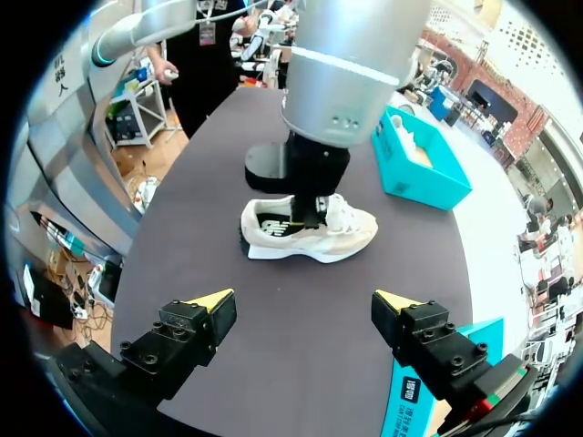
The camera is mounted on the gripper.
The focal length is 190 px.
Q1. Could you work out the distance between the shoe at x=317, y=243 and the point at x=234, y=106?
[a] 68.8 cm
[b] 140.0 cm
[c] 33.9 cm
A1. a

Q2. How much distance lies between the point at x=162, y=236 and the point at x=461, y=208, point to point?
[a] 31.6 cm
[b] 180.5 cm
[c] 56.5 cm
[d] 101.0 cm
A2. d

Q3. Which sits further from the lens, the point at x=260, y=141 or the point at x=272, y=288?
[a] the point at x=260, y=141
[b] the point at x=272, y=288
A3. a

Q4. Between the shoe at x=317, y=243 and the point at x=463, y=157, how much farther out is the latter?
[a] 221.6 cm
[b] 322.4 cm
[c] 152.3 cm
A4. a

